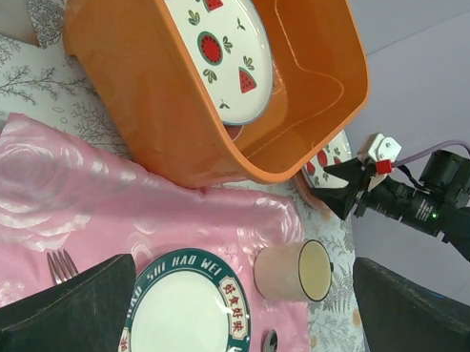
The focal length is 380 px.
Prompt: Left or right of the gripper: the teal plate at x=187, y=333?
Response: left

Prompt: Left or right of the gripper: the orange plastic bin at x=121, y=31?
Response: left

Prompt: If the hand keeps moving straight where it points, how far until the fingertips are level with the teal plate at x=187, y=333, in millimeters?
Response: approx. 100 mm

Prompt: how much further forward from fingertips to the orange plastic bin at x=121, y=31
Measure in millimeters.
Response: approx. 241 mm

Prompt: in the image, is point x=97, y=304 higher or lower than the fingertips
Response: lower

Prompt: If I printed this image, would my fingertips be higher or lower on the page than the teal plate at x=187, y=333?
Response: higher

